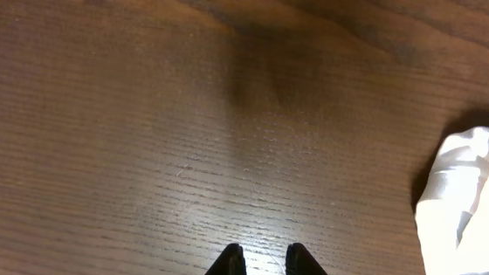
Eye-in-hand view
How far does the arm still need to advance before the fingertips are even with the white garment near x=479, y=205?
The white garment near x=479, y=205 is 53mm ahead.

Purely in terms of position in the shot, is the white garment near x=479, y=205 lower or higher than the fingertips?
The white garment near x=479, y=205 is higher in the shot.

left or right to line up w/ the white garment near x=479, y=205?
From what I can see, right.

